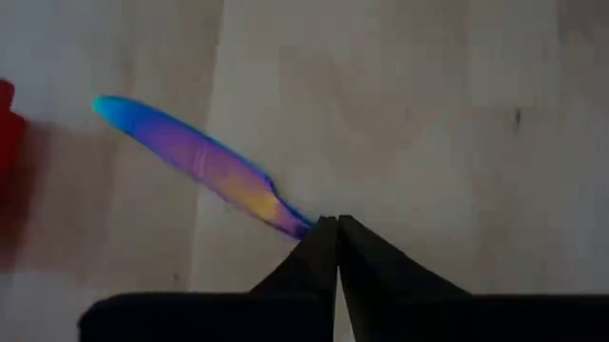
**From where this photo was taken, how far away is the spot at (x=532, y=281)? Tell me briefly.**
Depth: 13.4 centimetres.

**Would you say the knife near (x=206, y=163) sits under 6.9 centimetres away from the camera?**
No

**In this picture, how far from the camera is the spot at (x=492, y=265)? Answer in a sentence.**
Its depth is about 13.6 centimetres.

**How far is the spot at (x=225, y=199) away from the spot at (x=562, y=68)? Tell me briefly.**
roughly 17.5 centimetres

